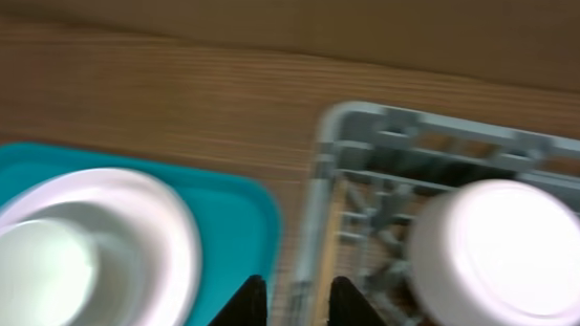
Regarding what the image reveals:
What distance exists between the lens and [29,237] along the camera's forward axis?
21.1 centimetres

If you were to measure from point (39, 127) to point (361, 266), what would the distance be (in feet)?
1.18

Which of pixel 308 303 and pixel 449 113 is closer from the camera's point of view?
pixel 308 303

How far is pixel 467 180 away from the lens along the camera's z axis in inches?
11.65

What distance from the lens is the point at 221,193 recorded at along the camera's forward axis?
12.78 inches

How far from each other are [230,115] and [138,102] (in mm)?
104

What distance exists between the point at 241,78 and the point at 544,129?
345 millimetres

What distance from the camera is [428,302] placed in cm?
22.9

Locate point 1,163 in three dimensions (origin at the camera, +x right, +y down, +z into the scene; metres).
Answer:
(-0.279, 0.000, 0.332)

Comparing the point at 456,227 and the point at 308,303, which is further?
the point at 456,227

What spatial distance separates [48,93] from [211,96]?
7.21 inches

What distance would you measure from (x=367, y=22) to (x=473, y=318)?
11.54 inches

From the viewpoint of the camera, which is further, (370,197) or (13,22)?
(13,22)

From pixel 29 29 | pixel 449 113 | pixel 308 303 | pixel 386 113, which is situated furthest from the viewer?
pixel 29 29

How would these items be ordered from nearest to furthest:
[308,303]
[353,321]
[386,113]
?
1. [353,321]
2. [308,303]
3. [386,113]

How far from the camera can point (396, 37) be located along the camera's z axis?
0.37m

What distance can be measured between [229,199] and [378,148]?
144 mm

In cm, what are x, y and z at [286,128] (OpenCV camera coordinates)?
(-0.3, -3.7, 36.6)

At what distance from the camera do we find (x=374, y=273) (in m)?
0.29

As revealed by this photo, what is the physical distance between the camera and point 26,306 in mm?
195

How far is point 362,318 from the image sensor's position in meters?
0.07

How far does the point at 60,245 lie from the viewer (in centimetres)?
21.0

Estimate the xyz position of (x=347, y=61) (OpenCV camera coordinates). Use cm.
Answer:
(7.0, -12.3, 41.3)
